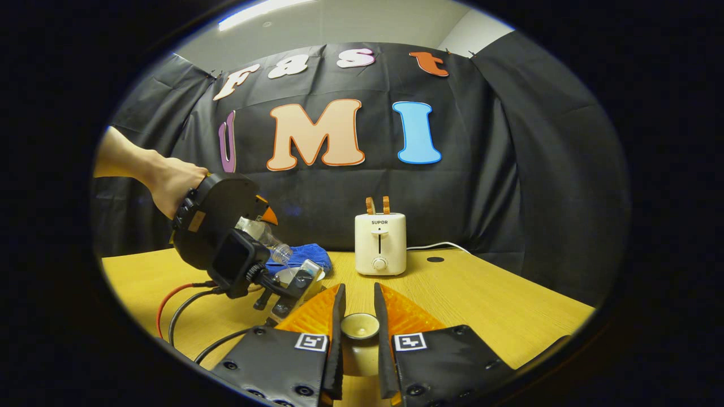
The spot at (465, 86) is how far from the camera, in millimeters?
549 millimeters
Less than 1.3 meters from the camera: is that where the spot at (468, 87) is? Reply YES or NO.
YES
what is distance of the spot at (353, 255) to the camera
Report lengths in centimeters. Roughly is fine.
65 centimeters
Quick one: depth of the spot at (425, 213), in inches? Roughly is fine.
24 inches
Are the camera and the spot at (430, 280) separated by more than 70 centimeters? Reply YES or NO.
NO
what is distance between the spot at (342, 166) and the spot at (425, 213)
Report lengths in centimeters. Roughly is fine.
36 centimeters
